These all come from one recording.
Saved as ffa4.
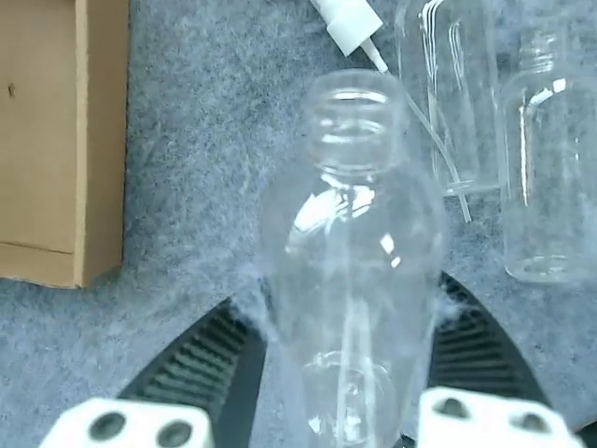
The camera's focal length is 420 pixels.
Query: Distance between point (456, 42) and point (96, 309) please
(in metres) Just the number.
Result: 0.254
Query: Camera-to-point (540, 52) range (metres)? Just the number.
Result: 0.207
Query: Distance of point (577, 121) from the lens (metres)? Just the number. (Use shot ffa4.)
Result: 0.211
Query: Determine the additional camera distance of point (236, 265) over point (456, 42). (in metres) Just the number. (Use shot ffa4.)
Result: 0.036
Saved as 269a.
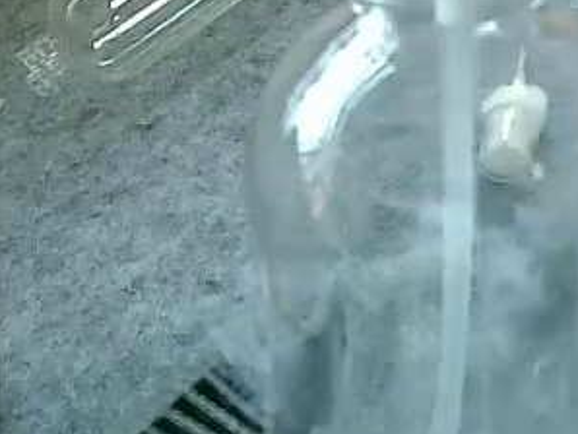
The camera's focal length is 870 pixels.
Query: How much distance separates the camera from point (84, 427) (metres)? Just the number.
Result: 0.239
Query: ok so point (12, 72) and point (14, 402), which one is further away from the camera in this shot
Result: point (12, 72)
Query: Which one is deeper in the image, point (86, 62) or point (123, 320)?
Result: point (86, 62)
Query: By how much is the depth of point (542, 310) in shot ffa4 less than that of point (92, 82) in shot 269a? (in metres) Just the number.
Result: 0.118
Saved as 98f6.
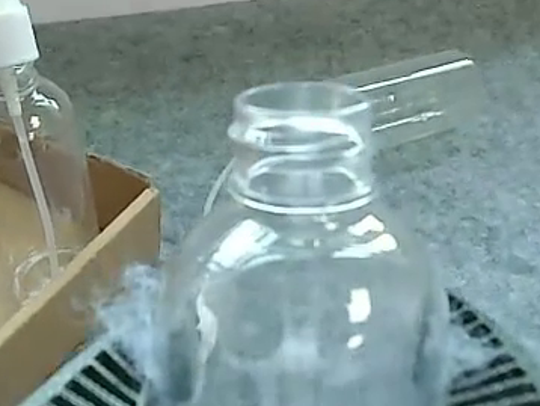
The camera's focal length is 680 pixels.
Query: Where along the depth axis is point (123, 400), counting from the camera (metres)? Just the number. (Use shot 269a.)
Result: 0.241
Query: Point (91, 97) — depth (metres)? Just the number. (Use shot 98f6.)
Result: 0.415
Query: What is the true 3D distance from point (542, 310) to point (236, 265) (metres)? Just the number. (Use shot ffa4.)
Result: 0.171
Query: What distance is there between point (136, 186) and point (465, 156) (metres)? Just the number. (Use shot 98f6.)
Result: 0.194
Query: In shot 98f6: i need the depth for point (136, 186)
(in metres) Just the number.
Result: 0.283
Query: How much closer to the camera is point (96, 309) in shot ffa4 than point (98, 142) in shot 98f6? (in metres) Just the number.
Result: 0.119
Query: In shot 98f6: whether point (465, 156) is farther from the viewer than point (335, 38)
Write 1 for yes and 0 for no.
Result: 0
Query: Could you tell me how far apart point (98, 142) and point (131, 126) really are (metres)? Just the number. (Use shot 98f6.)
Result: 0.024
